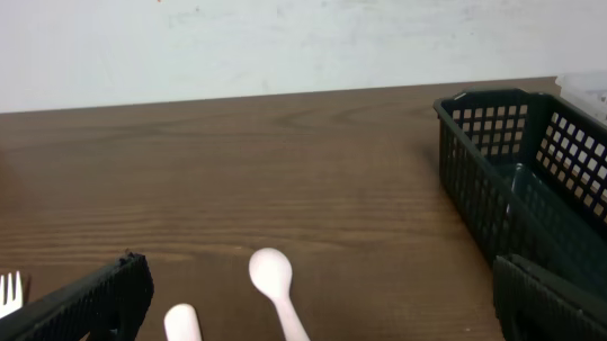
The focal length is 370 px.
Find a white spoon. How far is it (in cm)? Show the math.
Position in the image: (181, 319)
Edge pixels: (166, 330), (197, 323)
Size in pixels = sqrt((197 - 166)^2 + (330 - 323)^2) = 32 px
True size: about 2.2 cm
Depth = focal length * true size / size in pixels = 370 * 2.2 / 32 = 25.4 cm
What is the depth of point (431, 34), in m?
0.586
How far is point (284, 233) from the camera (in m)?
0.344
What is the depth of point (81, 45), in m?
0.577
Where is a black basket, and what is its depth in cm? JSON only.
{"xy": [559, 190], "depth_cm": 35.6}
